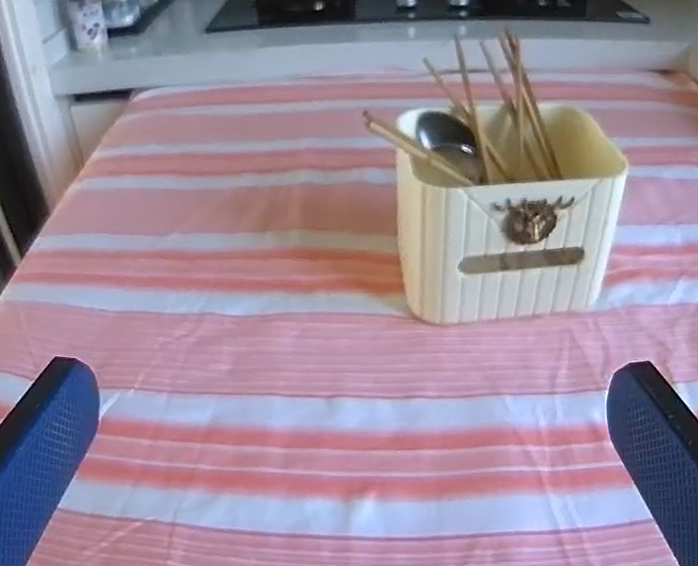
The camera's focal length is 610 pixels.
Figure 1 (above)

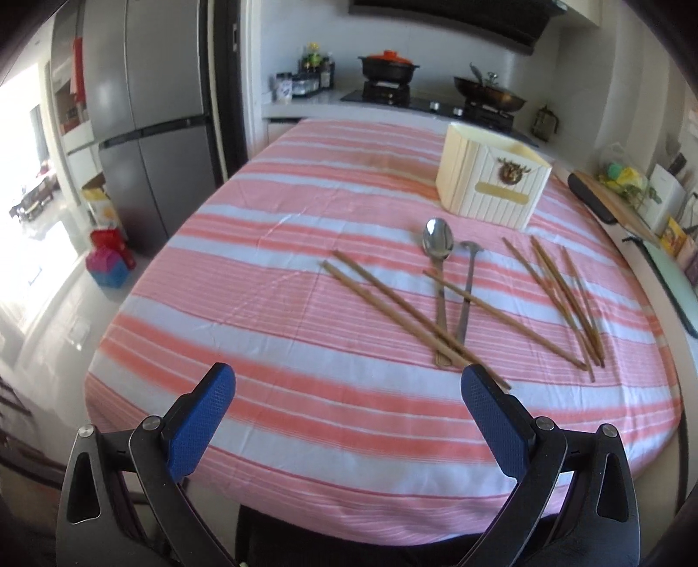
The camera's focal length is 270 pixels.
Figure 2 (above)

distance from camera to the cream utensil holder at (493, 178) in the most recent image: 12.8 inches
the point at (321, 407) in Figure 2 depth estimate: 7.4 inches
